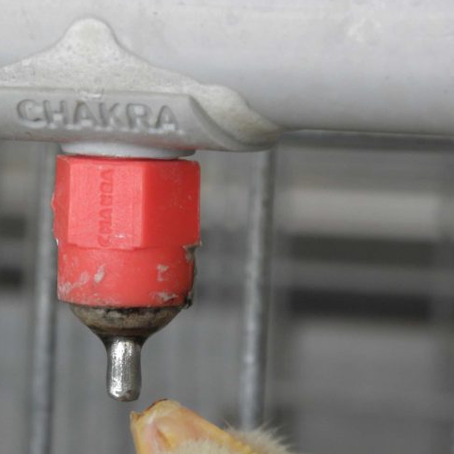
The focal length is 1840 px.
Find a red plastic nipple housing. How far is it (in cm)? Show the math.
Pixel: (125, 250)
Endpoints: (125, 160), (125, 400)
Span in the image = 400 - 160 = 240 px
Real span ~ 3.8 cm
Depth = focal length * real span / span in the image = 1840 * 3.8 / 240 = 29.1 cm
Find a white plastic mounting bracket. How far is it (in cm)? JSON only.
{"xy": [110, 101], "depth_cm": 27.7}
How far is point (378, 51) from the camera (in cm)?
26.9
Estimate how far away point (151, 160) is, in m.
0.29
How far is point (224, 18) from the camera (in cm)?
27.1
